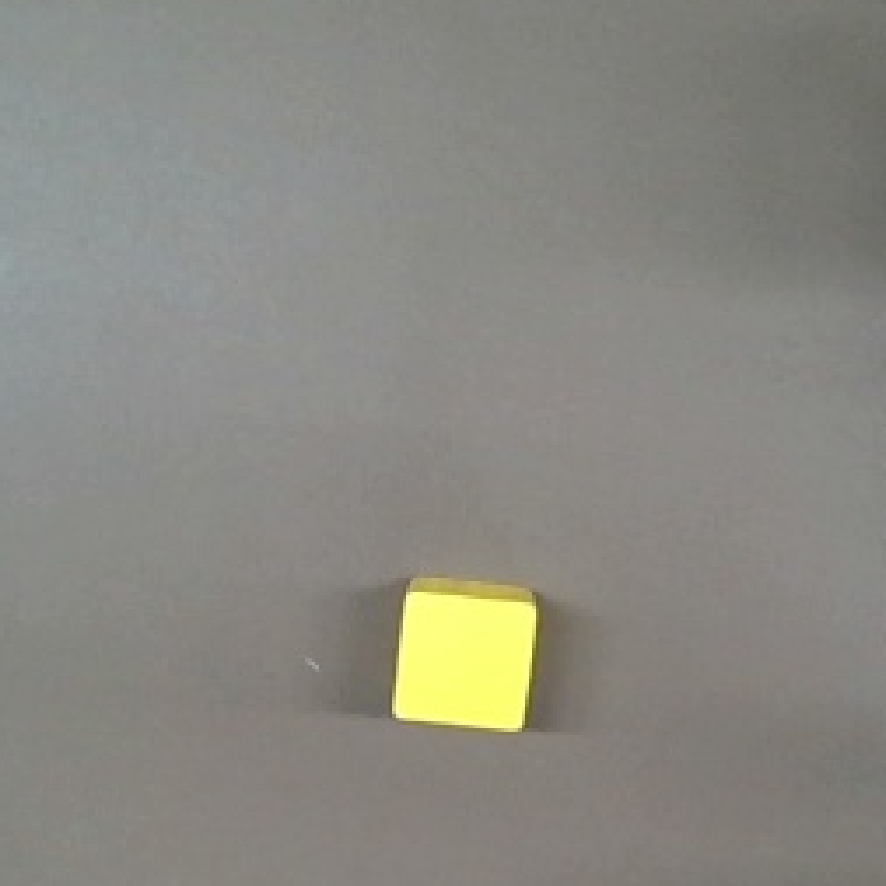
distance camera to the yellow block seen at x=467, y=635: 0.514 m
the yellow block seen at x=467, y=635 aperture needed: 0.049 m
